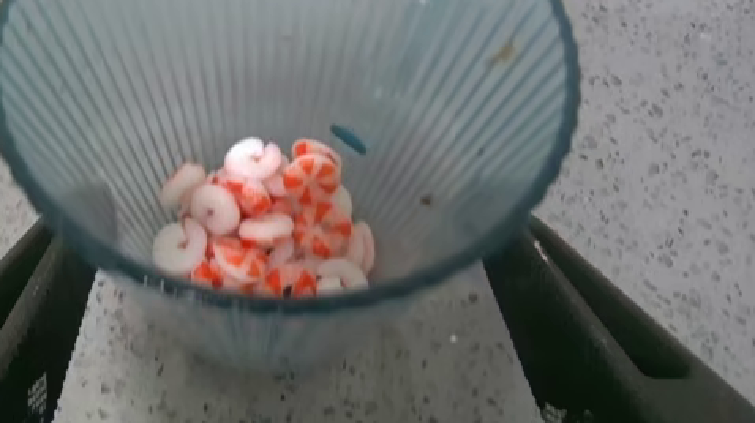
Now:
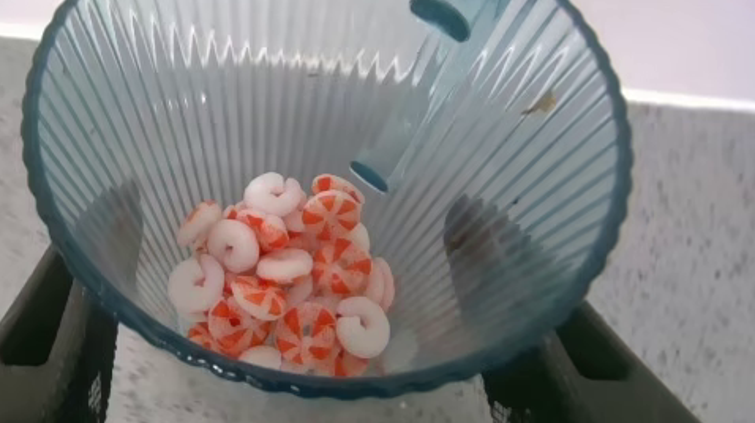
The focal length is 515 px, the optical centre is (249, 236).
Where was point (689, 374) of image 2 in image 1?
out of view
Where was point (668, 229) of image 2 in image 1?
out of view
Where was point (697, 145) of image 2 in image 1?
out of view
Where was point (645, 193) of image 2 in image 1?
out of view
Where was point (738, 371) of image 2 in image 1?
out of view
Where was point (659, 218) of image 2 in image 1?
out of view
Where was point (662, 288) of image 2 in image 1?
out of view
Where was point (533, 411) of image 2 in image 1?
on the gripper
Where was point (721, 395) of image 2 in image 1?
out of view
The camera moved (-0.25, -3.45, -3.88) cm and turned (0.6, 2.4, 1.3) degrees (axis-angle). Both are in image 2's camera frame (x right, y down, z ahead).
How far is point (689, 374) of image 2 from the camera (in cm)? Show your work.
Match in image 1: out of view, so can't triangulate
Estimated depth ≈ 21.1 cm
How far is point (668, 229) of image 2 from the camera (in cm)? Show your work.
Match in image 1: out of view, so can't triangulate
Estimated depth ≈ 23.8 cm
